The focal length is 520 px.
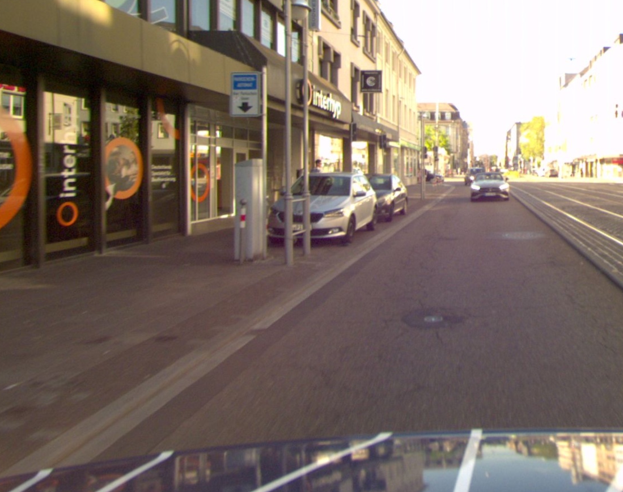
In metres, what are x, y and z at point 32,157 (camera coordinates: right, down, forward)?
(-3.79, -1.37, 9.06)

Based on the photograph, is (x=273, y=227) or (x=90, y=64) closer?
(x=90, y=64)

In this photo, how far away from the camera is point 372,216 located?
1288 cm

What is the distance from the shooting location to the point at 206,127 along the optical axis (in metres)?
16.4

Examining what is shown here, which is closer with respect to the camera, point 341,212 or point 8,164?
point 8,164

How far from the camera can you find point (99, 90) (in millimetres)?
9948

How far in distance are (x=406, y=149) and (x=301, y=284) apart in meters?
36.1

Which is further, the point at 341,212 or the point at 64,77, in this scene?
the point at 341,212

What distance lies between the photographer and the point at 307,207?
31.0 ft

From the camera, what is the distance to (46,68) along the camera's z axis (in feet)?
25.4

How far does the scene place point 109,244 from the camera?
11155 mm

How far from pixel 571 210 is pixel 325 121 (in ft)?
30.3

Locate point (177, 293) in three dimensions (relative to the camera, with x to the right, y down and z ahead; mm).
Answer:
(-1595, 581, 7967)

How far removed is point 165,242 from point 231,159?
6.34m

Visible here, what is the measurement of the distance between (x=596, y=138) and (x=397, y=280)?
234ft

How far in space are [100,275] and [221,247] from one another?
278cm

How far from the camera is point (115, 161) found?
10.8m

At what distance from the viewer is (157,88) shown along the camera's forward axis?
368 inches

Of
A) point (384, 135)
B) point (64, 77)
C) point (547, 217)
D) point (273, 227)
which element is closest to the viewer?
point (64, 77)

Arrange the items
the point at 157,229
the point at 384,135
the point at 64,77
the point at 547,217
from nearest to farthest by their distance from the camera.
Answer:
the point at 64,77, the point at 157,229, the point at 547,217, the point at 384,135

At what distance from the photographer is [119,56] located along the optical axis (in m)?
8.08

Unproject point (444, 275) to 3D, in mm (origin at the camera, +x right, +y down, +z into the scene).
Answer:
(2089, 486, 8003)

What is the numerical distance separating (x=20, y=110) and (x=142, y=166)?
2.69m
